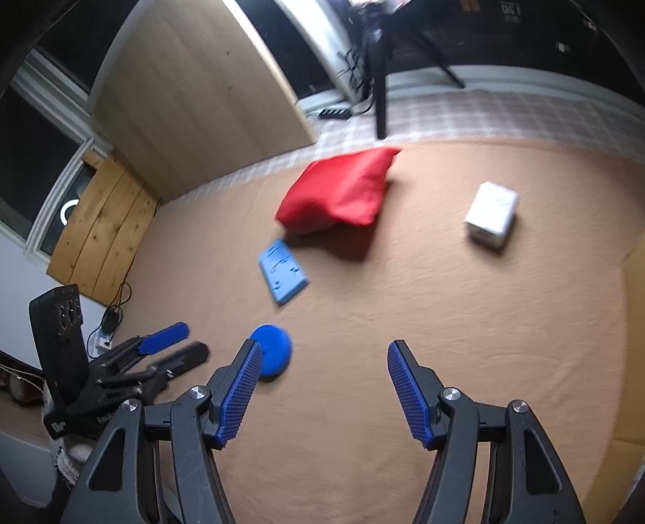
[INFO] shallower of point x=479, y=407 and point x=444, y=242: Point x=479, y=407.
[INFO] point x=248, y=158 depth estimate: 403mm.
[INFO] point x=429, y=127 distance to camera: 256mm.
